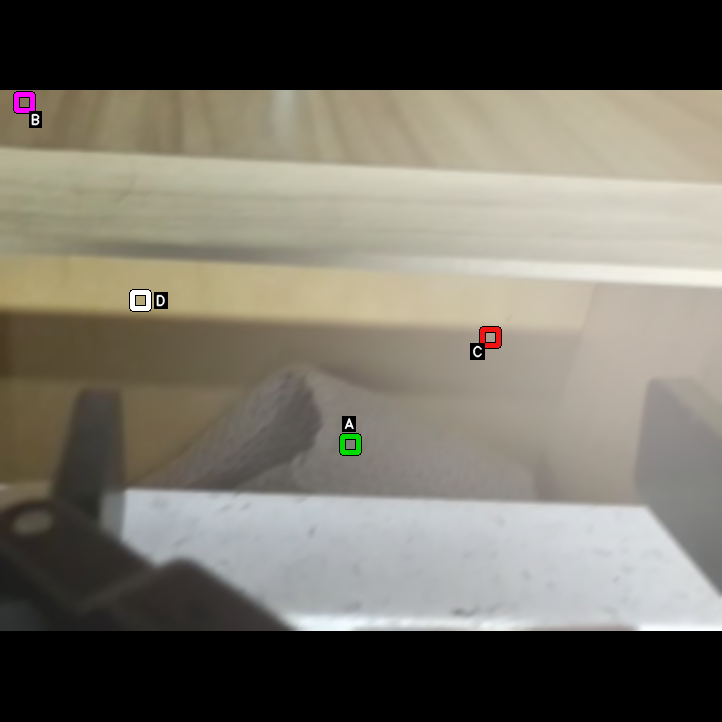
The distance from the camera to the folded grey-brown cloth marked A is 33.7 cm.
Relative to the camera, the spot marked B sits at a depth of 20.0 cm.
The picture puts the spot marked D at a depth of 32.2 cm.
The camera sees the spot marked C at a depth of 36.2 cm.
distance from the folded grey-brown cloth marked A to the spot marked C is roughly 6.7 cm
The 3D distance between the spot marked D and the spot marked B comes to 12.7 cm.
